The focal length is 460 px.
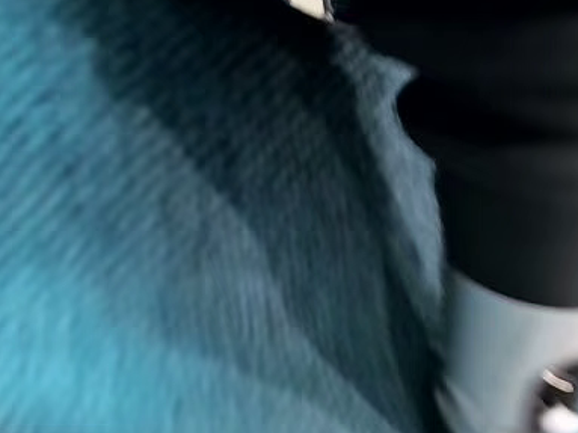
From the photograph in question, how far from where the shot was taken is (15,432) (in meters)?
0.090

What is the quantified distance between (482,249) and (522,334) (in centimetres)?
1.6

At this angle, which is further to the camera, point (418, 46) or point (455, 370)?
point (455, 370)

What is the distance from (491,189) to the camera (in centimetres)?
6.1

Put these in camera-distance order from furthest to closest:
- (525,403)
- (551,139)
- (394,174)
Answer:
(394,174), (525,403), (551,139)

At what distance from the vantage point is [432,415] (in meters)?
0.096

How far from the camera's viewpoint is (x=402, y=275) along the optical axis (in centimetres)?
10.0

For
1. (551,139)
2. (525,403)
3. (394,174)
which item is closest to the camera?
(551,139)

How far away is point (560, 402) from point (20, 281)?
0.104 m

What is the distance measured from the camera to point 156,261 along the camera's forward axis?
3.98 inches

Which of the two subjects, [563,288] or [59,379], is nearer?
[563,288]

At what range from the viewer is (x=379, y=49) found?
6.6 centimetres

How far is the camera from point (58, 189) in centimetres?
10.2

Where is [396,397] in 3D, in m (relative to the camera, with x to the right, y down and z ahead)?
(0.022, 0.038, 0.095)

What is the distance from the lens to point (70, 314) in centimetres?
9.8

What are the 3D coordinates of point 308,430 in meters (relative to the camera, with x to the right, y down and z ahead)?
(0.004, 0.042, 0.091)

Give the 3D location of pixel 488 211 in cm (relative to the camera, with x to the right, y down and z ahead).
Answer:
(2.8, -0.1, 6.3)

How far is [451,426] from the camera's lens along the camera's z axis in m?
0.087

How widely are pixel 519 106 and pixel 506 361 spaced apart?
0.141ft

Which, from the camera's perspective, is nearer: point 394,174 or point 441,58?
point 441,58

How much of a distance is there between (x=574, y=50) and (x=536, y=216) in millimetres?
21
